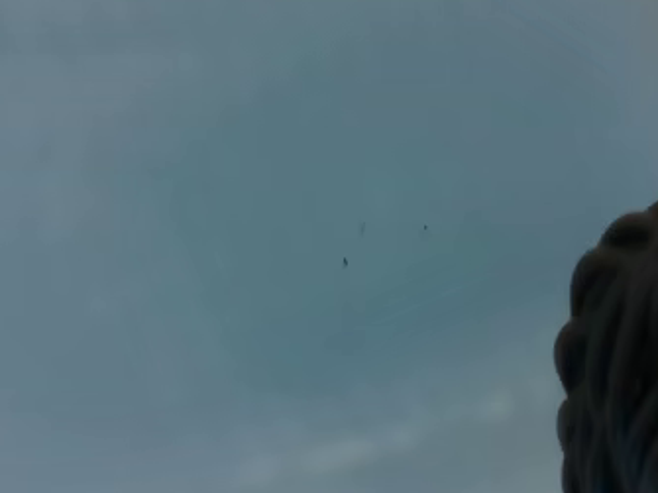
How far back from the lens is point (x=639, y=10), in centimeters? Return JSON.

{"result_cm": 27.6}

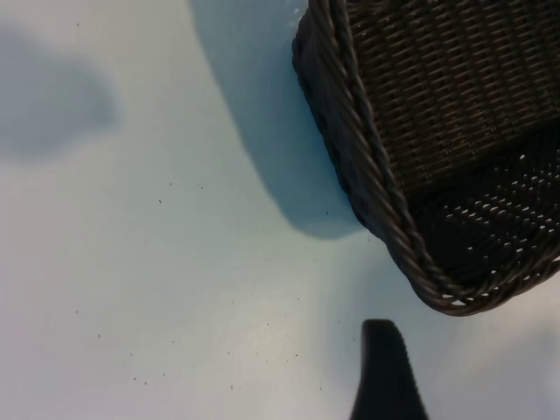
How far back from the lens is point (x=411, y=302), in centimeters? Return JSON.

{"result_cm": 30.3}

